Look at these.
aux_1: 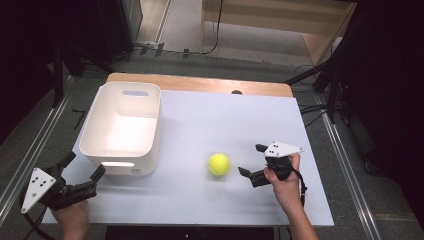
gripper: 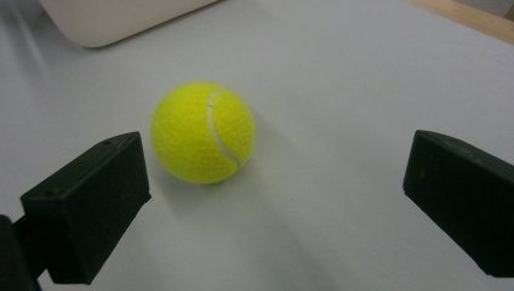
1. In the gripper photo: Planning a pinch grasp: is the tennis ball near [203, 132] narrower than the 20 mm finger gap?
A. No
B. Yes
A.
